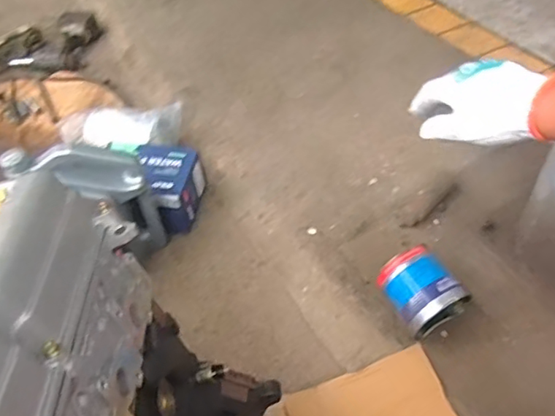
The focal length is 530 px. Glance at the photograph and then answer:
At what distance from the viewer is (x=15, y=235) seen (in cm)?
39.7

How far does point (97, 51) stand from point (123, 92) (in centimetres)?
25.5

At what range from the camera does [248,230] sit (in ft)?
3.723

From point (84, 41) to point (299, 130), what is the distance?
32.43 inches

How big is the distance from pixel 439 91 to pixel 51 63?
131.2cm

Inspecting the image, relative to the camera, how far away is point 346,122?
1.329 m

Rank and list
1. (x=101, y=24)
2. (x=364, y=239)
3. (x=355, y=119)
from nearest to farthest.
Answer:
1. (x=364, y=239)
2. (x=355, y=119)
3. (x=101, y=24)

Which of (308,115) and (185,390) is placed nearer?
(185,390)

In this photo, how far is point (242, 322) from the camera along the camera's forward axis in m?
1.003

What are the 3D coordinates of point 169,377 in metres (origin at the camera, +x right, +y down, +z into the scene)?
(-0.122, 0.192, 0.599)

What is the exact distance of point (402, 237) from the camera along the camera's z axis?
1079 mm

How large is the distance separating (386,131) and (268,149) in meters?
0.284

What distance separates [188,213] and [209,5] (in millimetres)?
1019

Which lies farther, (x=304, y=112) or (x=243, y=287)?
(x=304, y=112)

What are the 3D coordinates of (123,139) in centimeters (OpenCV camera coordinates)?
(-36.5, -16.1, 125.2)

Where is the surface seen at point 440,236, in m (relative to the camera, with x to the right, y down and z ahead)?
(0.323, 0.057, 1.048)

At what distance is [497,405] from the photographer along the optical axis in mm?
844

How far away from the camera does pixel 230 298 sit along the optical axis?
103.9 centimetres

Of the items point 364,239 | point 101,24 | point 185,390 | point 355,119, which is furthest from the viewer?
point 101,24

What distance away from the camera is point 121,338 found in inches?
19.97

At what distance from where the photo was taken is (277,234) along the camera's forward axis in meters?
1.096

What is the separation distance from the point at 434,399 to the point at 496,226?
397 mm

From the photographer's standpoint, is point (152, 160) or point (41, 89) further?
point (41, 89)
